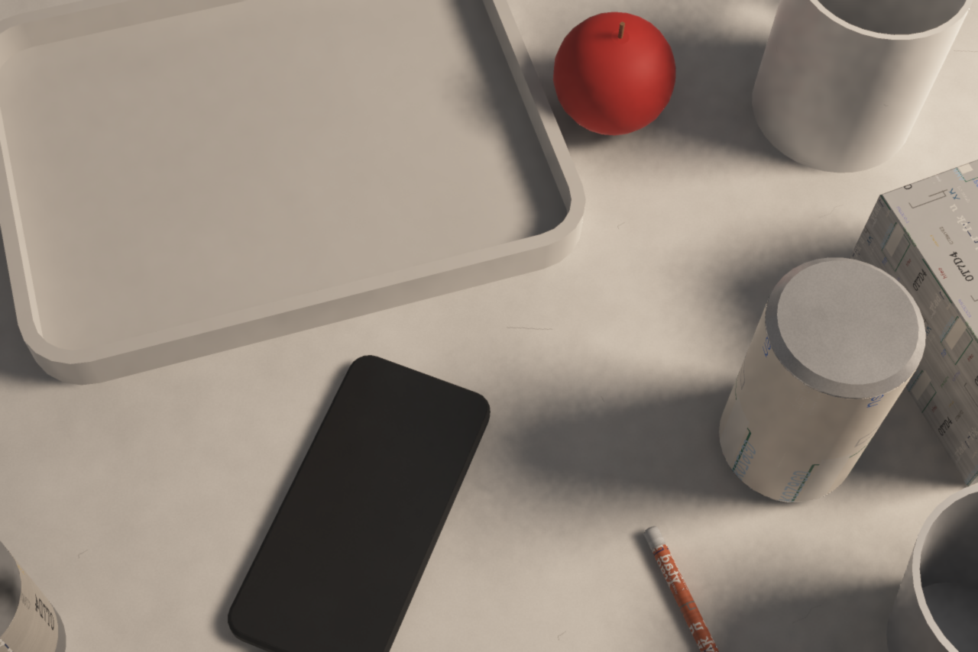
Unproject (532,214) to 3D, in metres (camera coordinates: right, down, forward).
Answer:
(0.023, -0.059, 0.743)

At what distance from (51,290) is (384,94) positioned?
0.678ft

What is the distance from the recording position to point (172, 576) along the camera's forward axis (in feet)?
2.122

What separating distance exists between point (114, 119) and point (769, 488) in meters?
0.396

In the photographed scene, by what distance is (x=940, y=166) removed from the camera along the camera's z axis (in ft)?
2.518

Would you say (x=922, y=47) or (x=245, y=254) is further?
(x=245, y=254)

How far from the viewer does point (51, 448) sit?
675 millimetres

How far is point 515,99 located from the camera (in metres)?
0.778

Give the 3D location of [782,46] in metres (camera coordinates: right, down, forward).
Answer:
(0.149, -0.142, 0.721)

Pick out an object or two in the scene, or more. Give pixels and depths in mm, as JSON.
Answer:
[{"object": "phone", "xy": [361, 513], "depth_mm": 655}]

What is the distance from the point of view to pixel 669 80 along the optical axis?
73.8 cm

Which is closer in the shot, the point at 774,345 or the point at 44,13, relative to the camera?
the point at 774,345

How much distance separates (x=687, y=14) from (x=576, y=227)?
0.177 meters

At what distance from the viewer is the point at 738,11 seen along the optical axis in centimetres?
81.6

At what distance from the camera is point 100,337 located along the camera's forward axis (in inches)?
27.60

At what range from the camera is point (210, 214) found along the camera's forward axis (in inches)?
29.03

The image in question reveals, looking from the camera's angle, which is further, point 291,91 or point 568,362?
point 291,91

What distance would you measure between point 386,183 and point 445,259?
0.230ft
